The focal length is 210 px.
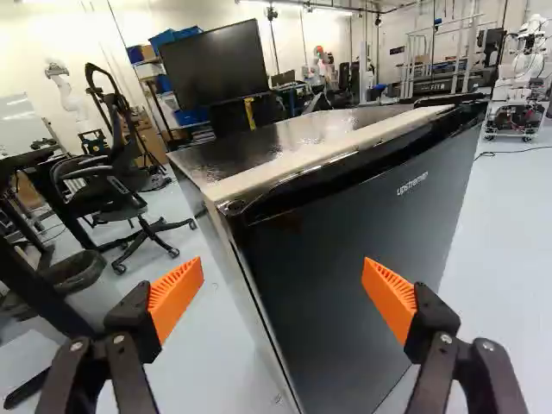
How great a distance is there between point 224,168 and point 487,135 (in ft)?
11.462

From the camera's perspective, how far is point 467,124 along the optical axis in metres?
0.315

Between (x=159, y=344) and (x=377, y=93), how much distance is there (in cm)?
831.6

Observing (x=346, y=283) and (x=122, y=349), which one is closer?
(x=122, y=349)

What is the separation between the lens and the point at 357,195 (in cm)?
21.2

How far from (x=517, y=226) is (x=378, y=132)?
1.530 m

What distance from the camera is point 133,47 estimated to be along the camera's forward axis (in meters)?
2.612

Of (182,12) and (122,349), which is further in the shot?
(182,12)

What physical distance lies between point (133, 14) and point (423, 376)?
542.4cm

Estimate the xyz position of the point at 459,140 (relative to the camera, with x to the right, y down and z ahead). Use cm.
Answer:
(26.6, -12.0, 30.8)

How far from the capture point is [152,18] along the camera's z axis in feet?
11.371

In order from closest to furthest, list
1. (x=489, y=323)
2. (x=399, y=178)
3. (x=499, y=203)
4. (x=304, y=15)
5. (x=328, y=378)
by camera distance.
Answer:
(x=399, y=178), (x=328, y=378), (x=489, y=323), (x=499, y=203), (x=304, y=15)

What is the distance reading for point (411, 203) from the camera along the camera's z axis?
0.284 meters

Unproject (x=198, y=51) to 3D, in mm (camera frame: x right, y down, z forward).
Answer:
(-1006, -1942, 2327)

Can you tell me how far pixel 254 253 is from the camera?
0.169 metres

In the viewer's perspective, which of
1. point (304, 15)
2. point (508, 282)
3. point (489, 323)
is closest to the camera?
point (489, 323)

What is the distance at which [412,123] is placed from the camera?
28.3 cm

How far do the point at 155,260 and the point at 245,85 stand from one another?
2.411 metres

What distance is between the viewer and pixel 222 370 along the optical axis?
2.324ft

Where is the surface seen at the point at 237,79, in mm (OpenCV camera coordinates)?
(-610, -1770, 2588)

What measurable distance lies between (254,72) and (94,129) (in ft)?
6.348

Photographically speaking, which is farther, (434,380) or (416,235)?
(416,235)

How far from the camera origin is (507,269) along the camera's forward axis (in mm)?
927
